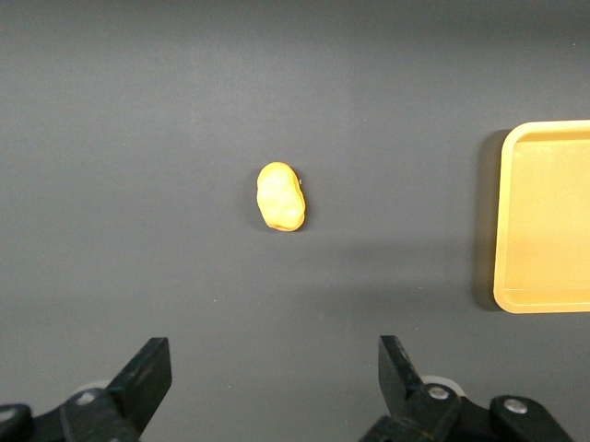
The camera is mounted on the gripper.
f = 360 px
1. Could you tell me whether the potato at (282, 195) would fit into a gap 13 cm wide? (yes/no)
Yes
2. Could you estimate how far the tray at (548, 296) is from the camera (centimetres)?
52.0
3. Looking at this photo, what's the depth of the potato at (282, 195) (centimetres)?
47.1
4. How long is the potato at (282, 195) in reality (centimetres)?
9.2
